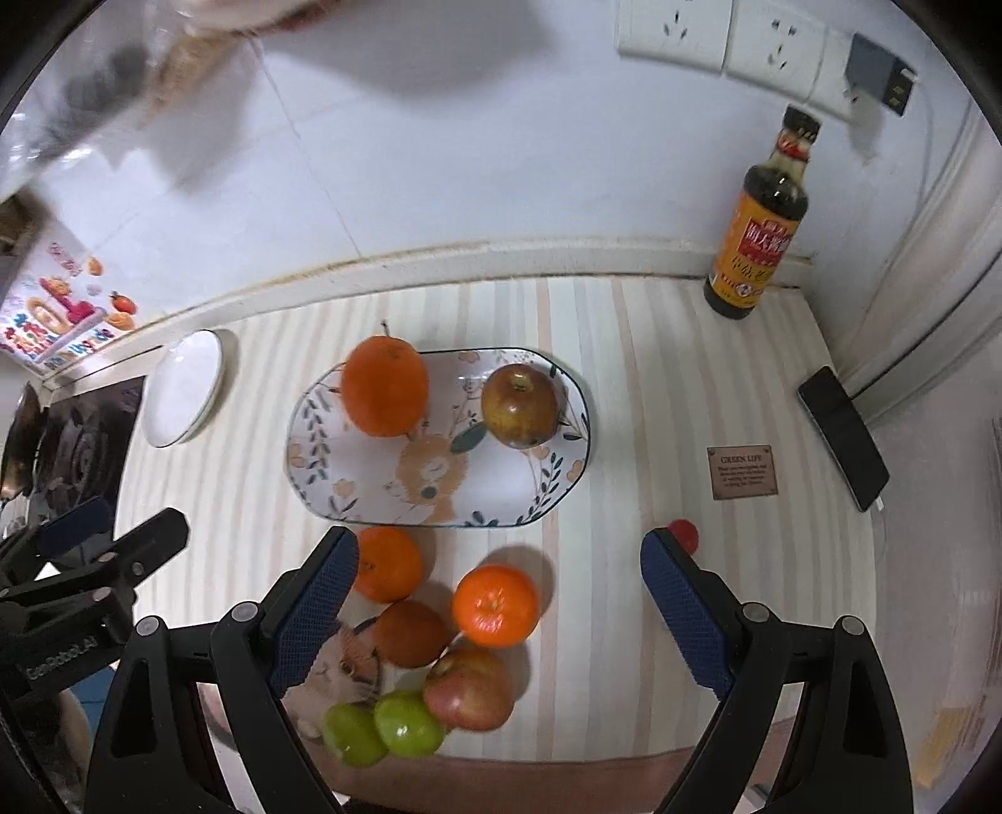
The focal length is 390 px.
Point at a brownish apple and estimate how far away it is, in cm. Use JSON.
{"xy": [518, 406], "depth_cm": 28.3}
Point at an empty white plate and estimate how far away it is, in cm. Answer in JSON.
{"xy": [185, 389], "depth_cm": 41.0}
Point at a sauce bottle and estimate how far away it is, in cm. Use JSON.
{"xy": [755, 238], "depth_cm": 26.0}
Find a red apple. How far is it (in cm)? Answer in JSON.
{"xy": [470, 689], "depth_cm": 21.5}
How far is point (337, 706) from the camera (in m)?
0.24
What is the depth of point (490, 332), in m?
0.39
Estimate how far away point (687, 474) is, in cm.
31.0
